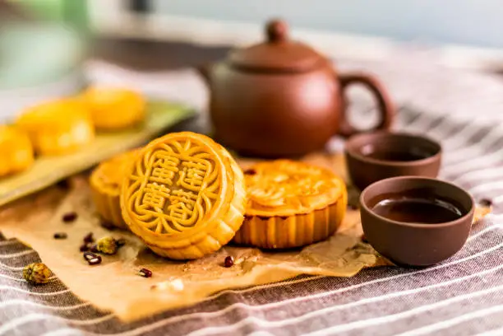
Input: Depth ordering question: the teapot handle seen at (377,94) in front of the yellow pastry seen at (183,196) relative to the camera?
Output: no
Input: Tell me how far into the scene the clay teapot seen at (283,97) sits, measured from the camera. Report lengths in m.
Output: I'd estimate 0.657 metres.
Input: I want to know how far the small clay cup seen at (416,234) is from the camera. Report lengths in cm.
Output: 52.5 centimetres.
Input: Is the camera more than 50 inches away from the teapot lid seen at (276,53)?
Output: no
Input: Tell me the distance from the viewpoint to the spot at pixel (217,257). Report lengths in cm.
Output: Depth: 55.8 centimetres.
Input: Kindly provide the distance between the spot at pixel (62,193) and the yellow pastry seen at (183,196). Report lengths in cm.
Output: Just about 14.1 centimetres.
